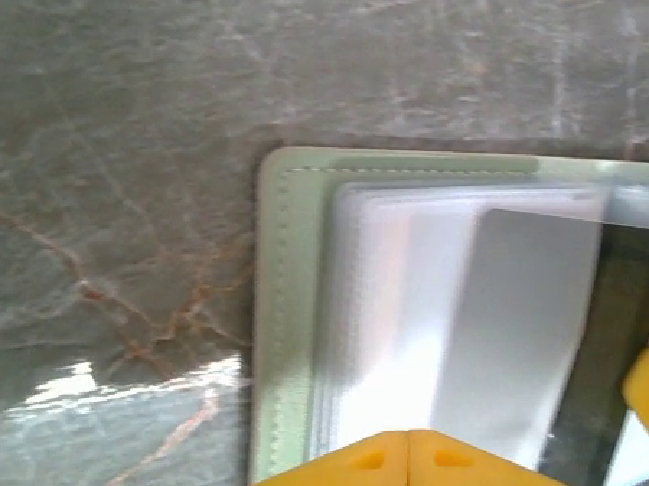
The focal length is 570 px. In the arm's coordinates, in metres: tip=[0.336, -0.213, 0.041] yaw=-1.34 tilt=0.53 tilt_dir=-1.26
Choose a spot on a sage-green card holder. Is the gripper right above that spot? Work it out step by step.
Sage-green card holder: pixel (299, 178)
Spot straight below the gripper: (351, 388)
Error right in the image ≈ -0.004 m
Error up in the image ≈ 0.042 m
Image right, in the arm's axes = (cos(yaw), sin(yaw)) = (cos(-1.34), sin(-1.34)) = (0.229, -0.973)
Image up, in the arm's axes = (-sin(yaw), cos(yaw)) = (0.973, 0.229)
Move = error right · image right + error up · image up = -0.004 · (0.229, -0.973) + 0.042 · (0.973, 0.229) = (0.040, 0.014) m
Target = tip + move = (0.336, -0.213) + (0.040, 0.014) = (0.376, -0.199) m
Distance to move = √(0.040² + 0.014²) = 0.042 m
Lined up (within 0.02 m)? 0.042 ≥ 0.02, so no
